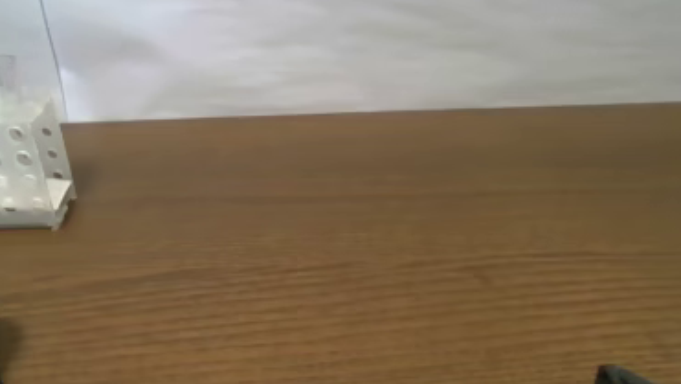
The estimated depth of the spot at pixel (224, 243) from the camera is 16.8 inches.
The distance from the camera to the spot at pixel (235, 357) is 13.0 inches.
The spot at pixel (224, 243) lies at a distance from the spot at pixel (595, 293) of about 9.8 inches.
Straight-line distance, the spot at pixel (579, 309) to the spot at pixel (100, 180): 15.1 inches.
